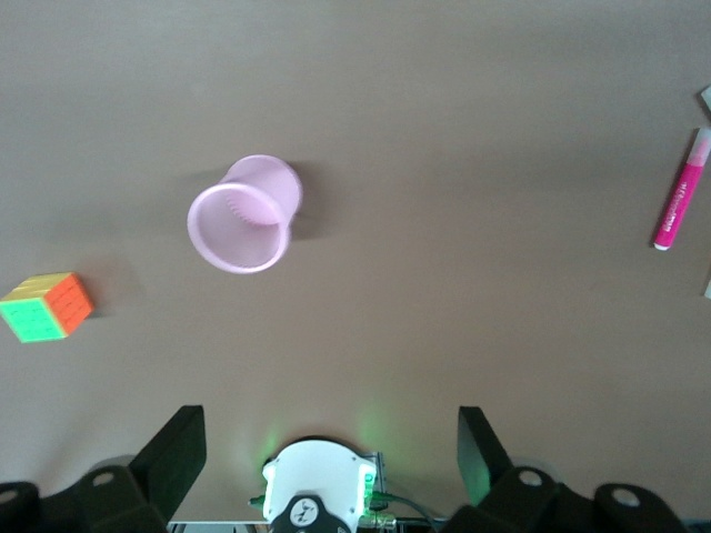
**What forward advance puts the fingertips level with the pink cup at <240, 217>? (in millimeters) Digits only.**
332

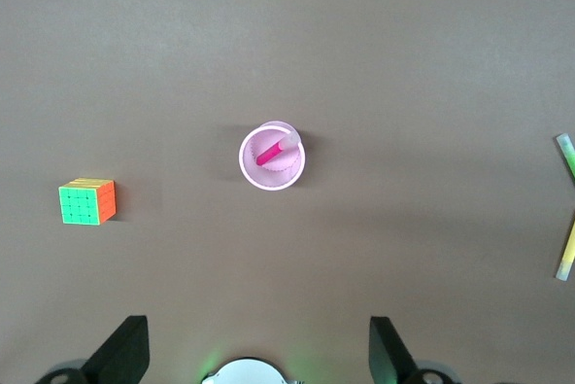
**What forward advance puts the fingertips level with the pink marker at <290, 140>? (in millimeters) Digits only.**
356

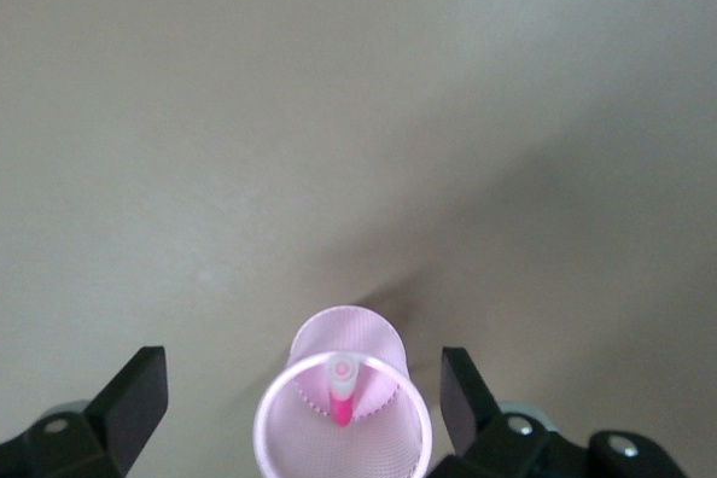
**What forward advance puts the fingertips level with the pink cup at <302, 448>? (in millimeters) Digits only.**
119

